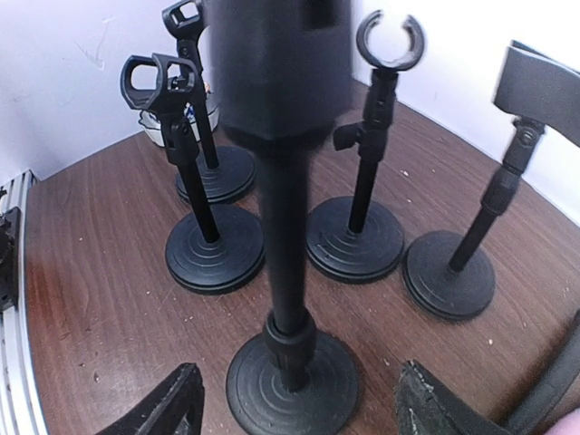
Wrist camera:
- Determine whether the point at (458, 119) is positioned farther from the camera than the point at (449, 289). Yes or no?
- yes
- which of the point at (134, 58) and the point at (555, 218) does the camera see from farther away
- Between the point at (555, 218) and the point at (134, 58), the one that lies farther from the camera is the point at (555, 218).
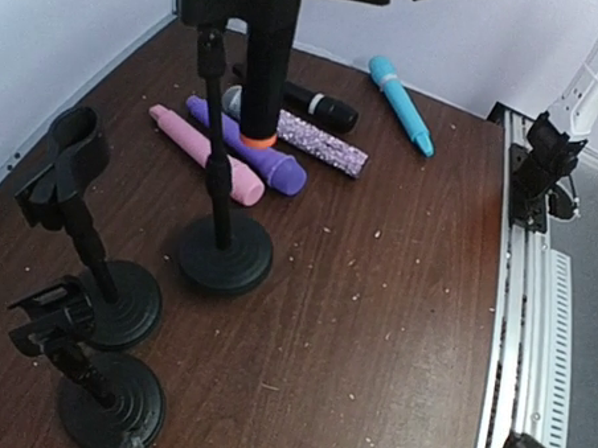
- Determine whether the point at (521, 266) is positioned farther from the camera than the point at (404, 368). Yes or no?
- yes
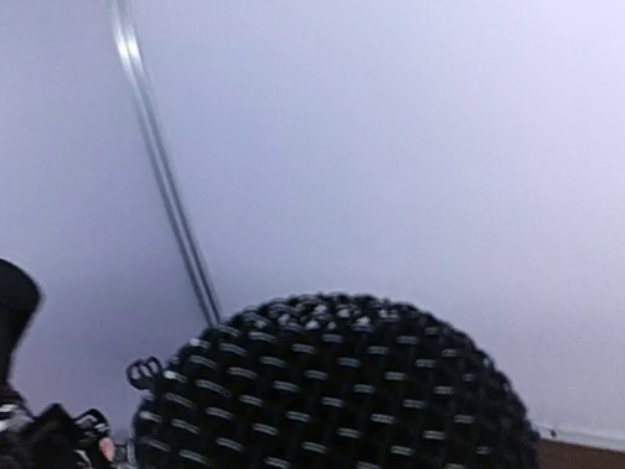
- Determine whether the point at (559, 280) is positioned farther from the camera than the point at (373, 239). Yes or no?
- no
